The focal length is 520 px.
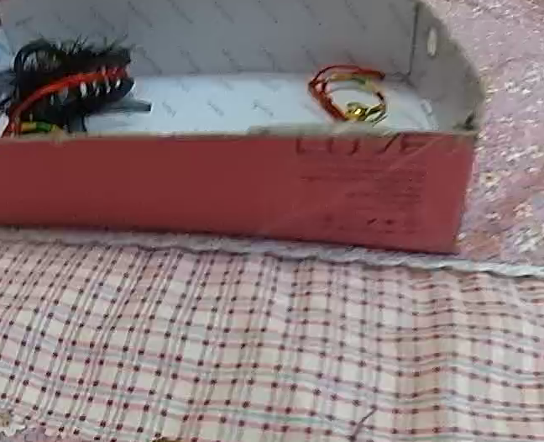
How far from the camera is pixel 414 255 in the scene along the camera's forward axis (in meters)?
0.19

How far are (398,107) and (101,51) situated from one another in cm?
16.8

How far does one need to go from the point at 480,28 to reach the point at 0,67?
38.7cm

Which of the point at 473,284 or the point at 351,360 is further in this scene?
the point at 473,284

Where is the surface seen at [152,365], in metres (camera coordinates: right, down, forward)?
(-0.037, 0.045, 0.153)

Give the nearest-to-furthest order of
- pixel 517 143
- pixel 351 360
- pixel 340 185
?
pixel 351 360
pixel 340 185
pixel 517 143

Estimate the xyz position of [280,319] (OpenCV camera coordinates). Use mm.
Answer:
(3, 32, 167)

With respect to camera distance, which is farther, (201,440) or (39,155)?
(39,155)

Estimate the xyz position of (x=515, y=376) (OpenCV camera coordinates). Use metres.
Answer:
(0.080, 0.045, 0.147)

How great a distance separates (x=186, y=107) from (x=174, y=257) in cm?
12.1

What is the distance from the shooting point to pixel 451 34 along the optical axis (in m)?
0.24

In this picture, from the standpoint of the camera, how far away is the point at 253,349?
15.8cm

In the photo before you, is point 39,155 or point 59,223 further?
point 59,223

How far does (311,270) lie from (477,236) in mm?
72

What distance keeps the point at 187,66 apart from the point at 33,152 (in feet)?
0.56

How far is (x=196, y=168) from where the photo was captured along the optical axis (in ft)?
0.58

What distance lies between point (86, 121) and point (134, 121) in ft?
0.10

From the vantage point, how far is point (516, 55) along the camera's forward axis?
1.160 ft

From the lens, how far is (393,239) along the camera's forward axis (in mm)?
190

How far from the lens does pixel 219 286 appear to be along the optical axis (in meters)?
0.18

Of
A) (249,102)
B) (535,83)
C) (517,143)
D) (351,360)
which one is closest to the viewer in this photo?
(351,360)

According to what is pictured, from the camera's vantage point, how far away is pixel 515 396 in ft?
0.47

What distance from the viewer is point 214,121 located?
0.27 metres
